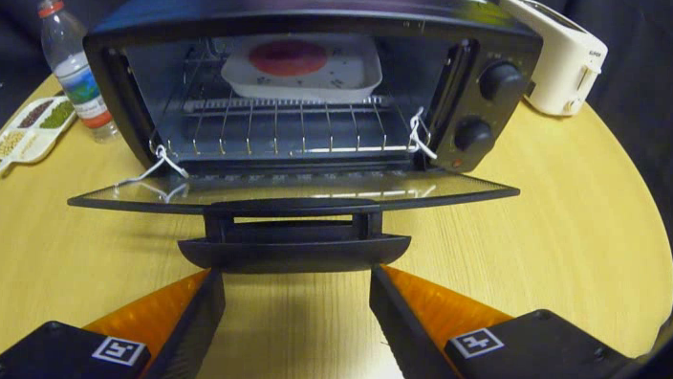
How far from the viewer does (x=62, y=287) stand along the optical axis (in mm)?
166

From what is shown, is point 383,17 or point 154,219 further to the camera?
point 154,219

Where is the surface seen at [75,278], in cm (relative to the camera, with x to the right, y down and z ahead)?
(-20.8, 10.1, 17.6)

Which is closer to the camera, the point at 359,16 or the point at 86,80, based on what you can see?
the point at 359,16

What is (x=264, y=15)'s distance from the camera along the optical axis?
13.2cm

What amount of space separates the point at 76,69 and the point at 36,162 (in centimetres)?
15.7

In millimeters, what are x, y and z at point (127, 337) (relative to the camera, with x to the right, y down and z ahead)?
(-67, 63, 75)

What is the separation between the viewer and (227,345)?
0.181m

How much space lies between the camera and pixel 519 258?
262 mm

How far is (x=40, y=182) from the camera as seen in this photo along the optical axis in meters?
0.225

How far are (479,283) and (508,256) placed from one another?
2.01 inches

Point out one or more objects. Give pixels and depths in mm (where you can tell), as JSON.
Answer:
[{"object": "wire rack", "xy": [278, 121]}, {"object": "drop-down glass door", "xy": [293, 189]}, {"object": "clear plastic water bottle", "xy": [73, 73]}, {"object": "round reddish patty", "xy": [288, 57]}, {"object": "white pop-up toaster", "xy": [561, 54]}, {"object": "pale wooden round table", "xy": [537, 222], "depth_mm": 296}]

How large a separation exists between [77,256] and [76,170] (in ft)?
0.418

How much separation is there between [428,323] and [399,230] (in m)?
0.174

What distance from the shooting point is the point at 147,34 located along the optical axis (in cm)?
12.6

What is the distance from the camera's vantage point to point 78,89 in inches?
9.04

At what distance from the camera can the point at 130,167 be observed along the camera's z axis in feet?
0.895

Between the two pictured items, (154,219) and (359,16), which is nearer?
(359,16)
